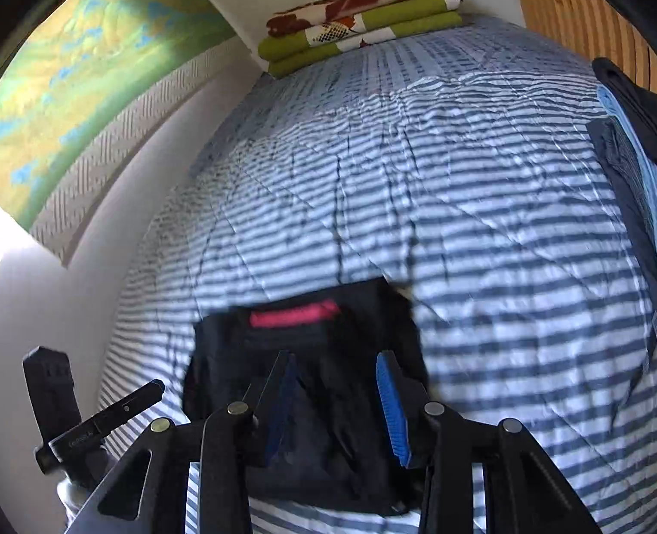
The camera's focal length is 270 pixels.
deeper object, pixel <218, 378> vs pixel <359, 197>: Pixel <359, 197>
deeper of pixel <326, 442> and pixel <473, 217>: Pixel <473, 217>
nearer of pixel <214, 201> and pixel <438, 495>: Pixel <438, 495>
estimated depth of pixel <273, 177>: 448mm
